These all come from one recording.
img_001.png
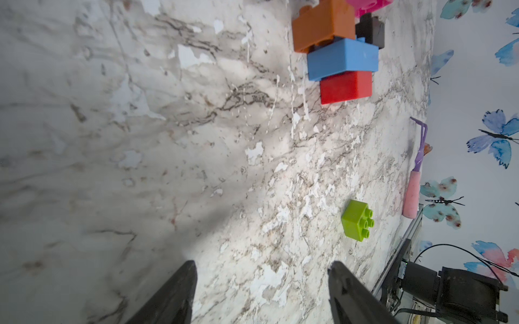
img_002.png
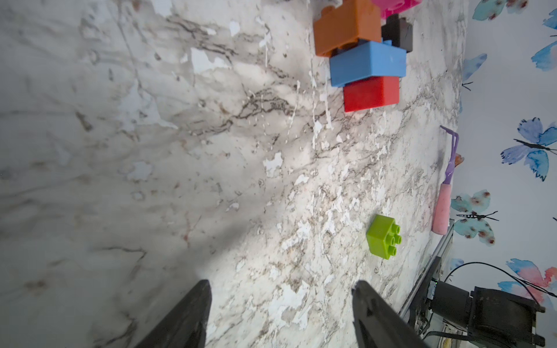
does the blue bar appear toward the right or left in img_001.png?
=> right
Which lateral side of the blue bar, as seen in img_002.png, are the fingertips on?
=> left
